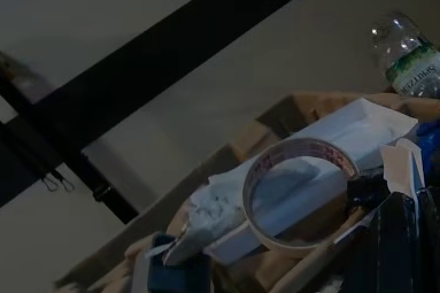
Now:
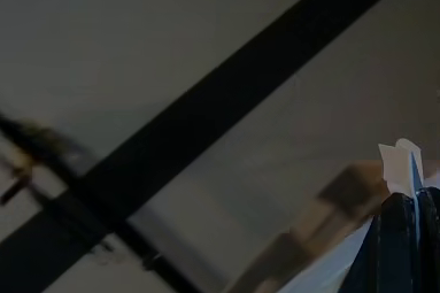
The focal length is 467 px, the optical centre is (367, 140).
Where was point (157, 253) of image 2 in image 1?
[109, 186]
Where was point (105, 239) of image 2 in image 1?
[57, 168]
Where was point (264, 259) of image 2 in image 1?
[203, 167]
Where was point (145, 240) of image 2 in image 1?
[97, 171]
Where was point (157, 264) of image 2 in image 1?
[108, 196]
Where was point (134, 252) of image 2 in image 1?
[86, 181]
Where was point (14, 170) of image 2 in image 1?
out of view
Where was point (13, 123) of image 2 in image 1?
out of view
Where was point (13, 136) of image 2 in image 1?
out of view
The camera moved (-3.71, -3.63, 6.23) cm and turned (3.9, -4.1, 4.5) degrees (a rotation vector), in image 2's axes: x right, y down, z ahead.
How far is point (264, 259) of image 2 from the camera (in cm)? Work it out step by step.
Match in image 1: (203, 167)
Lens distortion: small
Corrected for the turn = (203, 167) rotated by (-3.9, 4.1, -4.5) degrees = (242, 209)
Parallax in y = 209 − 259 = -50 px
Pixels from centre = 209 − 140 = 69 px
Depth = (focal length × move down − pixels from centre × move ahead) ÷ parallax = (467 × (-3.63) − 69 × 6.23) ÷ (-50) = (-1695.21 − 429.87) ÷ (-50) = -2125.08 ÷ (-50) = 42.5 cm
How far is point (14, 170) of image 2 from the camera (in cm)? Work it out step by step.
Match in image 1: out of view, so can't triangulate
Estimated depth ≈ 96.8 cm
